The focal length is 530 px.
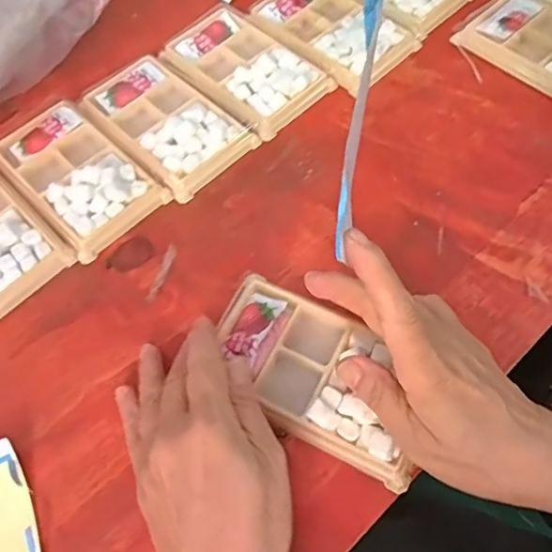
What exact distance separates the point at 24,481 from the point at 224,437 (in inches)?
5.30

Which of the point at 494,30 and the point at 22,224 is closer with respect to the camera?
the point at 22,224

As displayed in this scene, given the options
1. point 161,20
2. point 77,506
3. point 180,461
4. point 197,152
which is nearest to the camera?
point 180,461

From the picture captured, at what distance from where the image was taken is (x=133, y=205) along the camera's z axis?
377mm

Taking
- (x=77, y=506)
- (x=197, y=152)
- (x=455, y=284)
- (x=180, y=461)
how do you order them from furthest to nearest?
(x=197, y=152)
(x=455, y=284)
(x=77, y=506)
(x=180, y=461)

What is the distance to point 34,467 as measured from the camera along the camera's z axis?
0.30 m

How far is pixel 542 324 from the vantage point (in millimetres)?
325

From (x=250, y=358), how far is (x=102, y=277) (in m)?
0.12

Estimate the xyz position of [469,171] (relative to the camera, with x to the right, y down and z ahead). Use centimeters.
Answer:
(14.0, -7.6, 38.1)

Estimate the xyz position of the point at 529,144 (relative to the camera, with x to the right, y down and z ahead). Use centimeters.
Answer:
(18.6, -9.7, 38.6)

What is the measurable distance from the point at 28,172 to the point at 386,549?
361 millimetres

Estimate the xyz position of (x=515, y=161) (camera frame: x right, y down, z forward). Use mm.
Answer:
(174, -83, 381)

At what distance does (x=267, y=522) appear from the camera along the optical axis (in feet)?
0.77

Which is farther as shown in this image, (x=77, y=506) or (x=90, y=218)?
(x=90, y=218)

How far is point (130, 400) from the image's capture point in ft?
1.01

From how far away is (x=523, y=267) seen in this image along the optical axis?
0.34 m

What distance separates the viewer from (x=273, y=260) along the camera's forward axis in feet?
1.16

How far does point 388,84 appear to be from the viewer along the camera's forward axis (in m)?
0.42

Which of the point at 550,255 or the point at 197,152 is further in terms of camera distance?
the point at 197,152

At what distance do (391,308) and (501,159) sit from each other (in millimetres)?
207

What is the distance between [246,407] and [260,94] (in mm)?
254

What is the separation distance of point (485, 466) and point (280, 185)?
0.745 feet

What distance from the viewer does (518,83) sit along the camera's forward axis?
41.5cm
